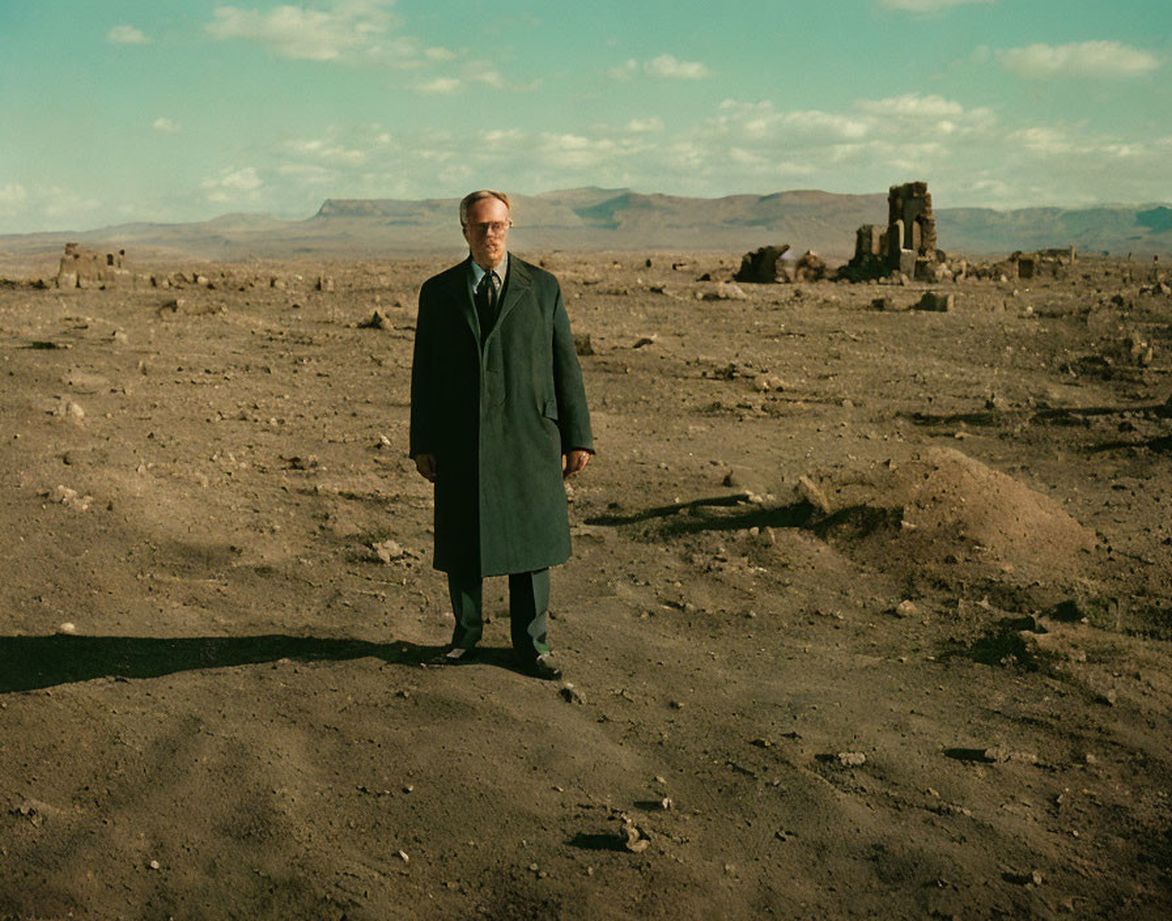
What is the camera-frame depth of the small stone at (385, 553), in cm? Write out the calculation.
Opposite edges: (371, 551), (404, 551)
Real span across the line of sight ≈ 19.0 cm
Span in the image = 404 − 371 = 33 px
Focal length ≈ 1040 px
Distance from the camera = focal length × real span ÷ span in the image = 1040 × 19.0 ÷ 33 = 598.8 cm
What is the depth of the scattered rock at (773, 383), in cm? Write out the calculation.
Opposite edges: (752, 386), (790, 386)
Real span across the line of sight ≈ 41.4 cm
Span in the image = 790 − 752 = 38 px
Distance from the camera = focal length × real span ÷ span in the image = 1040 × 41.4 ÷ 38 = 1133.1 cm
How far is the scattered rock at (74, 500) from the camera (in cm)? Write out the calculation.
Opposite edges: (53, 491), (91, 506)
Real span across the line of sight ≈ 23.9 cm
Span in the image = √((91 − 53)² + (506 − 491)²) = 41 px
Distance from the camera = focal length × real span ÷ span in the image = 1040 × 23.9 ÷ 41 = 606.2 cm
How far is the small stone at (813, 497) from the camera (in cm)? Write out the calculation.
Opposite edges: (798, 480), (830, 512)
Real span across the line of sight ≈ 29.3 cm
Span in the image = √((830 − 798)² + (512 − 480)²) = 45 px
Distance from the camera = focal length × real span ÷ span in the image = 1040 × 29.3 ÷ 45 = 677.2 cm
